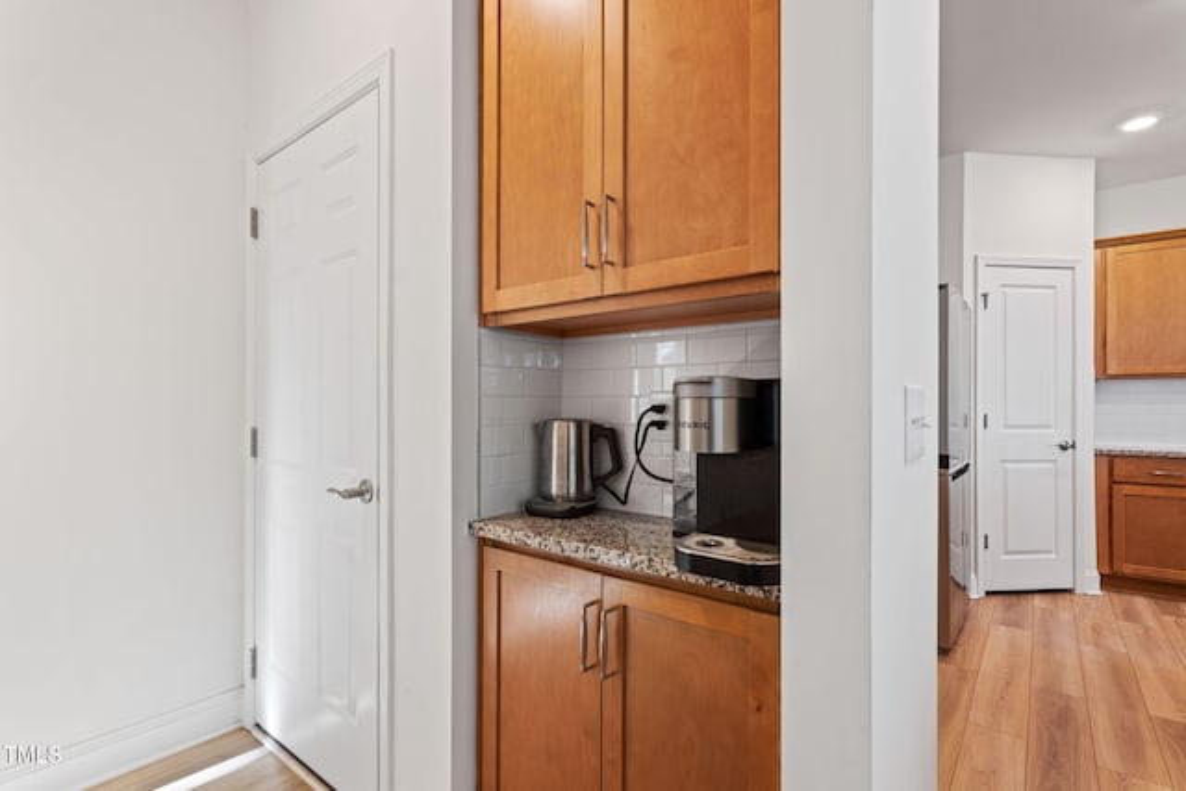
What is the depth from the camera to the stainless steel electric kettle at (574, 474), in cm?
159.1
